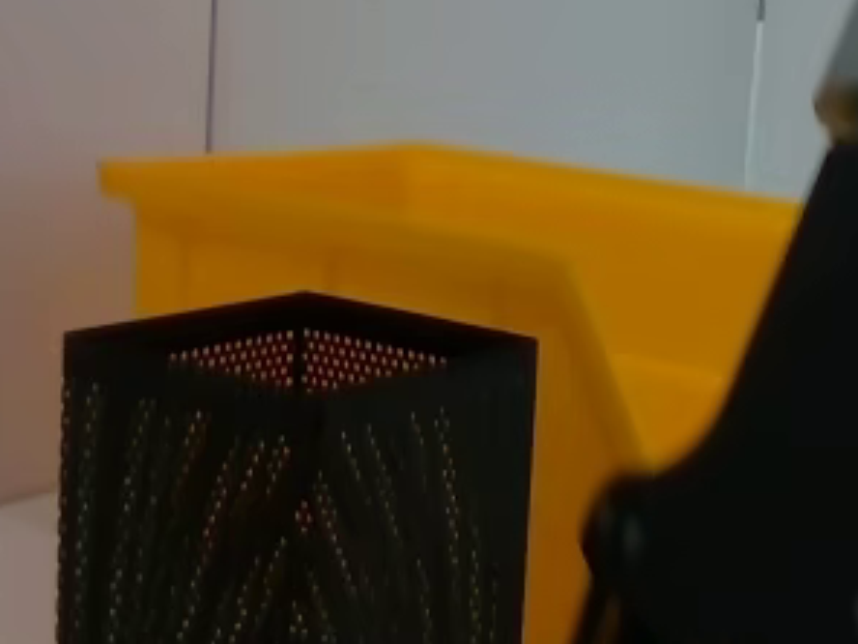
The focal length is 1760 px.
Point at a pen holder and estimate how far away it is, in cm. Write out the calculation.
Pixel: (297, 572)
Opposite edges: (59, 596), (522, 608)
Apparent size = √((522 − 59)² + (608 − 596)²) = 463 px
Actual size ≈ 9.6 cm
Distance from the camera = focal length × actual size / apparent size = 1760 × 9.6 / 463 = 36.5 cm
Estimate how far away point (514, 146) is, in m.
0.797
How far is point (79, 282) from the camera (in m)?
0.596
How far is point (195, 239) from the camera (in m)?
0.517
